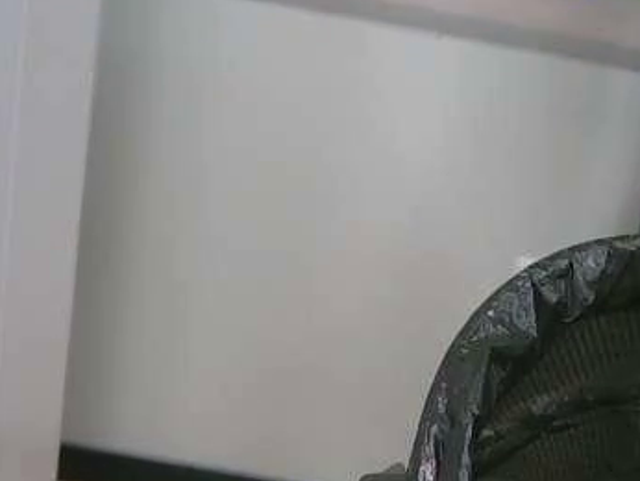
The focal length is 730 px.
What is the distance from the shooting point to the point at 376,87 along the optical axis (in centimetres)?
94.0

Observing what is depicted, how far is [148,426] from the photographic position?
3.366ft

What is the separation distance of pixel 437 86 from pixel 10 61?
53.2 centimetres

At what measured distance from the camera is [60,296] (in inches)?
28.19

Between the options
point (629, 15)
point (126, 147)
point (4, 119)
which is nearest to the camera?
point (4, 119)

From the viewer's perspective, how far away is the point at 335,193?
0.96 meters

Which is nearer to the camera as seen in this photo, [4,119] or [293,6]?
[4,119]

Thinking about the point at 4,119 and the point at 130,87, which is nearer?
the point at 4,119

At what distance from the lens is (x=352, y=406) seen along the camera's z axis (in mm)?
993

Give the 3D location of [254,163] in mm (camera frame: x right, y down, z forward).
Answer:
(-83, -96, 967)

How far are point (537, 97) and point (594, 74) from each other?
7.6cm

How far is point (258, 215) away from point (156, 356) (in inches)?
9.57

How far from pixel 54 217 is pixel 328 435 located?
1.654ft

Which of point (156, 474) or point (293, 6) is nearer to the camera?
point (293, 6)

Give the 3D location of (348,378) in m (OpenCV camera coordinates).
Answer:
(0.040, 0.191, 0.989)

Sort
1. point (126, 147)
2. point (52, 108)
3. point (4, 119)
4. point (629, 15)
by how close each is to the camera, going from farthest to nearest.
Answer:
point (126, 147) → point (629, 15) → point (52, 108) → point (4, 119)

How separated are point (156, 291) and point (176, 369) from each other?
111 millimetres

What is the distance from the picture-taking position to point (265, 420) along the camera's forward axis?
1.01 meters

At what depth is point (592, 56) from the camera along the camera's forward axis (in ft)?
2.98

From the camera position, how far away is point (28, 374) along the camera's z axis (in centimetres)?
66.7

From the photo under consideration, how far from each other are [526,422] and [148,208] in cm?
80.8

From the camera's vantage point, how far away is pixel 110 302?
3.309 feet

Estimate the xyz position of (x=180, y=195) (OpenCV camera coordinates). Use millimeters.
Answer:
(-181, -56, 982)
